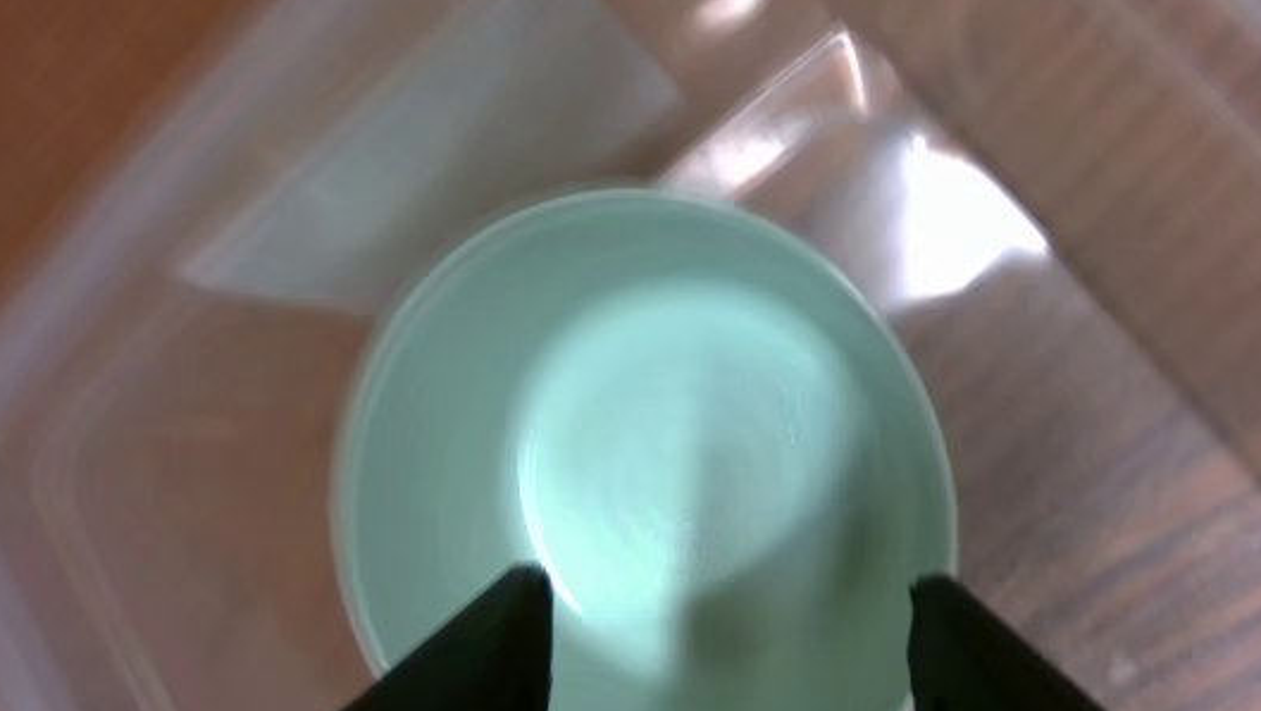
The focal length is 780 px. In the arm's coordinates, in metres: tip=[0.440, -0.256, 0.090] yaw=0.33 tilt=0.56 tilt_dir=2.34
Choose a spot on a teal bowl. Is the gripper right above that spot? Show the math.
Teal bowl: pixel (642, 421)
Going straight down, the gripper lands at: (821, 496)
Gap right in the image ≈ -0.041 m
Gap up in the image ≈ 0.015 m
Image right, in the arm's axes = (cos(yaw), sin(yaw)) = (cos(0.33), sin(0.33)) = (0.946, 0.324)
Image up, in the arm's axes = (-sin(yaw), cos(yaw)) = (-0.324, 0.946)
Move = gap right * image right + gap up * image up = -0.041 * (0.946, 0.324) + 0.015 * (-0.324, 0.946) = (-0.044, 0.001) m
Goal = tip + move = (0.440, -0.256) + (-0.044, 0.001) = (0.396, -0.255) m
Distance to move = sqrt((-0.044)^2 + 0.001^2) = 0.044 m
Lined up (within 0.02 m)? 0.044 >= 0.02, so no
